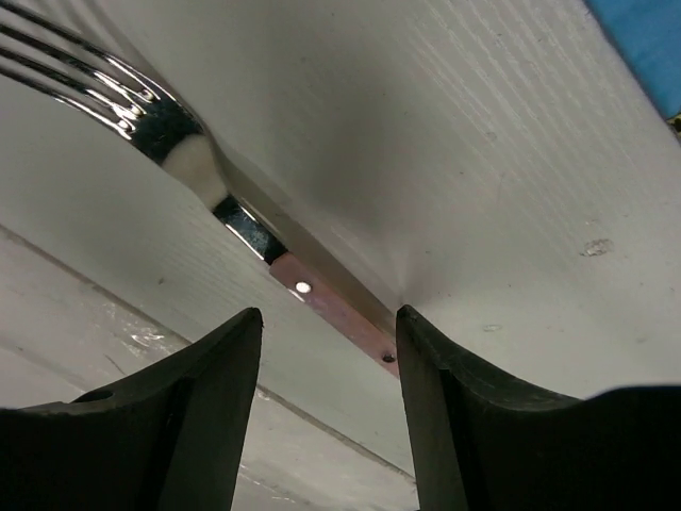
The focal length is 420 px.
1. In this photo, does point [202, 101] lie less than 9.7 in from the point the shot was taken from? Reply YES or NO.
YES.
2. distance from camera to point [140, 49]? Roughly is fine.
4 in.
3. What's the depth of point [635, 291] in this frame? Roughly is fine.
5 in.
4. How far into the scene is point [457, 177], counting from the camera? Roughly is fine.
5 in.
